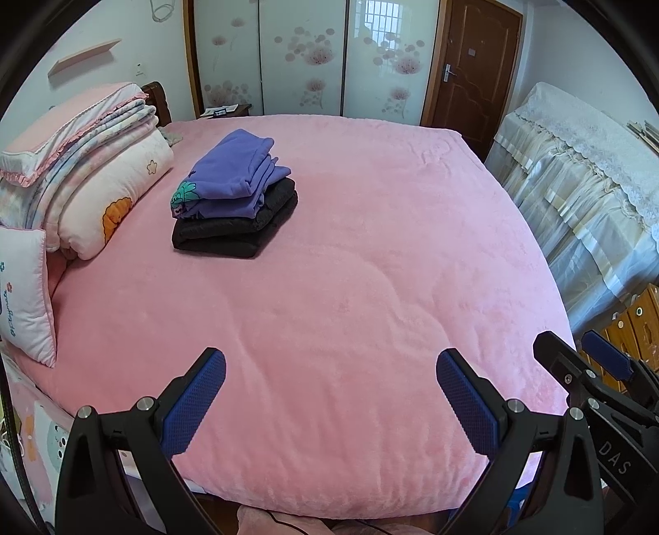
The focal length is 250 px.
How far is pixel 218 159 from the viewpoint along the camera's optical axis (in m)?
0.566

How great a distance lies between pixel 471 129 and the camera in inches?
88.16

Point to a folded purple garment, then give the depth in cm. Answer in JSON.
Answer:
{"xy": [239, 173], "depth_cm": 54.4}

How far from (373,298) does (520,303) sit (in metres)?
0.418

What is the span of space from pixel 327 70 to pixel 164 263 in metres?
2.017

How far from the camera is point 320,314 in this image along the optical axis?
1.728 ft

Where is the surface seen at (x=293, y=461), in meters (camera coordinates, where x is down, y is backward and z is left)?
(0.315, -0.348, 0.062)

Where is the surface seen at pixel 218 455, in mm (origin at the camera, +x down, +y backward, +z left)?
(323, -345, 201)

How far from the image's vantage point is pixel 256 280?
1.918 ft

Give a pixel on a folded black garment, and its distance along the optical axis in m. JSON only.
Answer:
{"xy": [239, 231], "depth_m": 0.577}

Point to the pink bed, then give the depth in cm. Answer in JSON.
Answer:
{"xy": [349, 288], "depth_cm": 56.9}

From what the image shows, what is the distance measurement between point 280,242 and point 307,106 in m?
1.913

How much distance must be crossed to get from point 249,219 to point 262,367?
33.5 centimetres

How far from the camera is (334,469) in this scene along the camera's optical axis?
34.0 centimetres

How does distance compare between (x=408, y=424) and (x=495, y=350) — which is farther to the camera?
(x=495, y=350)

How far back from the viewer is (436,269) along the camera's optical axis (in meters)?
0.607

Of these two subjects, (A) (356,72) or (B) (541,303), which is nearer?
(B) (541,303)

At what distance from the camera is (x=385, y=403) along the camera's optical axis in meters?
0.410

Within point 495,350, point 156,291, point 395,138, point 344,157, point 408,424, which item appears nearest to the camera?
point 408,424

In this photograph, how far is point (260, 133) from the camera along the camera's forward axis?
1.236 m
